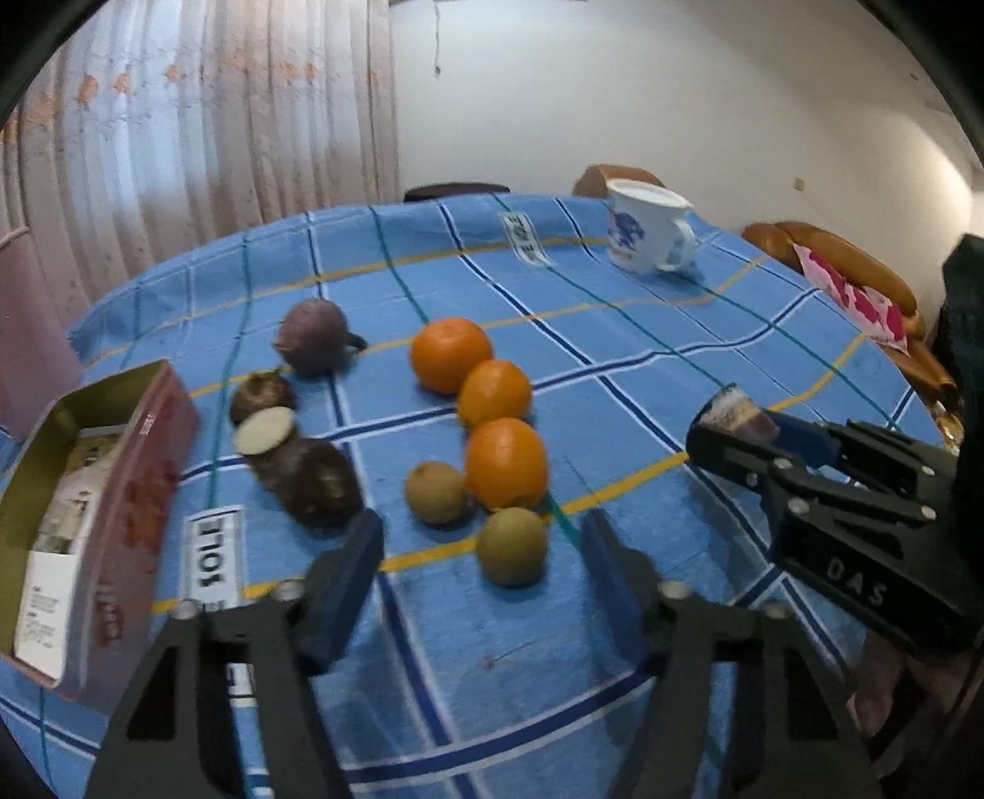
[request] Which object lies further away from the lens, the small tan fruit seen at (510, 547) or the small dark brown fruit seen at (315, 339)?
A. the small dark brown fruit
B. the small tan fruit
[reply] A. the small dark brown fruit
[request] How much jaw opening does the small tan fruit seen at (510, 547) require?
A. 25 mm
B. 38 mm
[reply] A. 25 mm
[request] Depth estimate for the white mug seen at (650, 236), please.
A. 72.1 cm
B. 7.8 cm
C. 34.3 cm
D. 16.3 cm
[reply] C. 34.3 cm
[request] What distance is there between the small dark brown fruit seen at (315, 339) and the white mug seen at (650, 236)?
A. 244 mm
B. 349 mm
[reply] B. 349 mm
